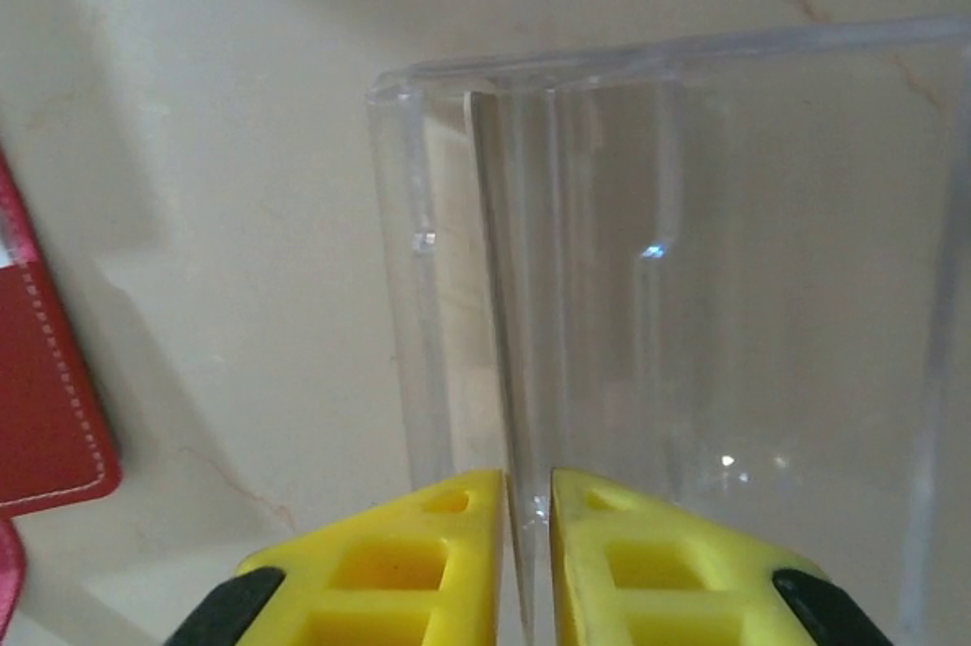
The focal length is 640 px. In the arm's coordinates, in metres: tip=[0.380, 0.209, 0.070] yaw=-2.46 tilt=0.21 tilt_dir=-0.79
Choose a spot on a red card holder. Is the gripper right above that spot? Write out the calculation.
Red card holder: pixel (59, 459)
Going straight down, the gripper lands at: (530, 363)
Gap right in the picture ~ -0.110 m
Gap up in the picture ~ -0.025 m
Picture right, in the arm's axes = (cos(yaw), sin(yaw)) = (cos(-2.46), sin(-2.46)) = (-0.777, -0.630)
Picture up, in the arm's axes = (-sin(yaw), cos(yaw)) = (0.630, -0.777)
Move = gap right * picture right + gap up * picture up = -0.110 * (-0.777, -0.630) + (-0.025) * (0.630, -0.777) = (0.070, 0.089) m
Target = tip + move = (0.380, 0.209) + (0.070, 0.089) = (0.450, 0.298) m
Length of the move = sqrt(0.070**2 + 0.089**2) = 0.113 m
Lined up (within 0.02 m)? 0.113 >= 0.02, so no
